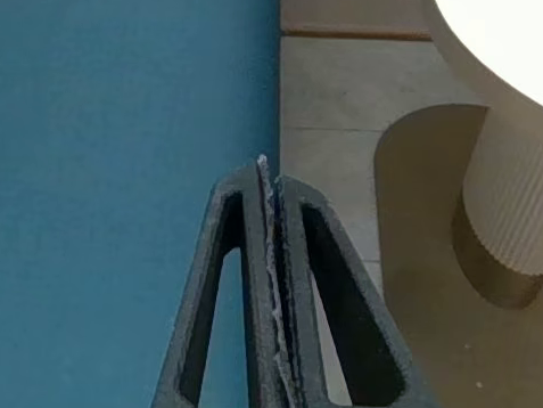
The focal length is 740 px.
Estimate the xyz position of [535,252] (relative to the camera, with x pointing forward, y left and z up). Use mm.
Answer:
(1113, -373, -70)

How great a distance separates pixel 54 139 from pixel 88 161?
0.050 m

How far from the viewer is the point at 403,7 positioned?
1.654m

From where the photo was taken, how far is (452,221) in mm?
1314

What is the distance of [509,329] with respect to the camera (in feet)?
3.866

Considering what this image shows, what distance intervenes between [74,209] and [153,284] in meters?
0.116

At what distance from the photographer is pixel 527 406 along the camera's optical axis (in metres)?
1.094

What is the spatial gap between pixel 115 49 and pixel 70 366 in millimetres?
417

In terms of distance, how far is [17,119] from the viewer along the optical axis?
30.08 inches

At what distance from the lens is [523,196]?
105.7cm

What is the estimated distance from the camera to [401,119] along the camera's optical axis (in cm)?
150.3

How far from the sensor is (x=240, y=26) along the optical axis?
2.939ft

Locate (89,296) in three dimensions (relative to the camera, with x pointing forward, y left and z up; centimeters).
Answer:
(61.7, 15.6, -7.8)

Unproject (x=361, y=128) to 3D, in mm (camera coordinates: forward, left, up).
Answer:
(1484, -168, 148)

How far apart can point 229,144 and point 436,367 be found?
1.829ft

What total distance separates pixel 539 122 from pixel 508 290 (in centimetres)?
84.5

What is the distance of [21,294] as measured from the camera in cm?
61.4
